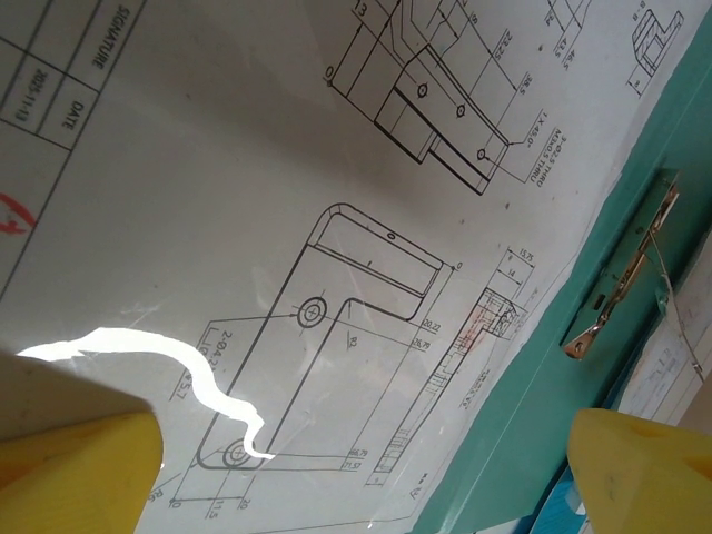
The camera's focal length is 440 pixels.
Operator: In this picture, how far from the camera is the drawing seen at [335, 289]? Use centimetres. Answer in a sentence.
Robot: From the lens, the drawing seen at [335, 289] is about 10.7cm away.
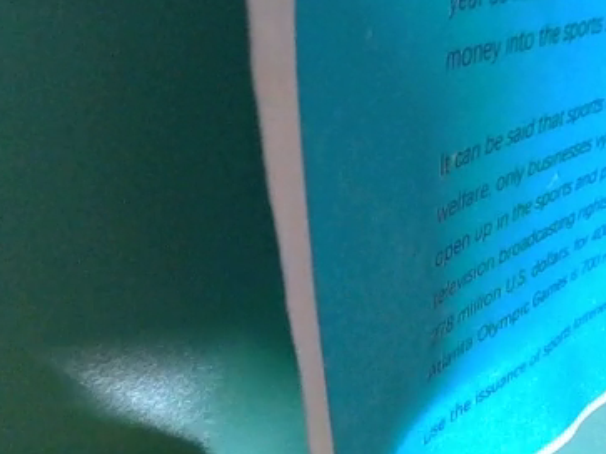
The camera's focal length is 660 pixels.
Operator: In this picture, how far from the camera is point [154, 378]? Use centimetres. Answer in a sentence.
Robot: From the lens, point [154, 378] is about 8.6cm away.
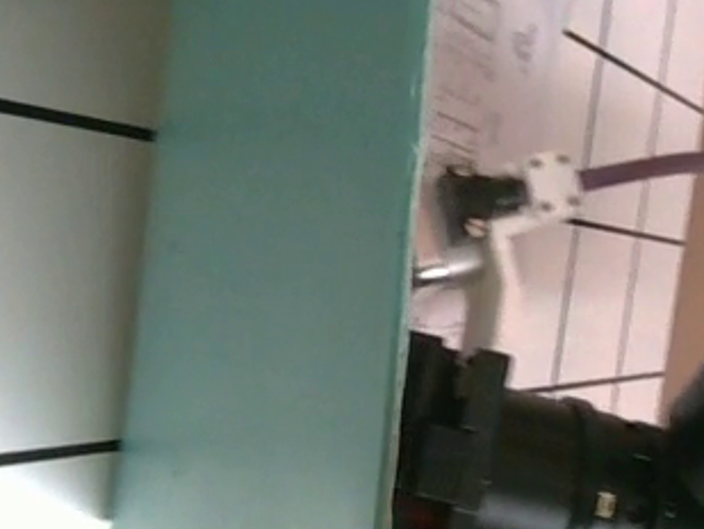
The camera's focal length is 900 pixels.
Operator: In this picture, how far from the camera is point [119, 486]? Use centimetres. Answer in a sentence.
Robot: From the lens, point [119, 486] is about 28.1cm away.
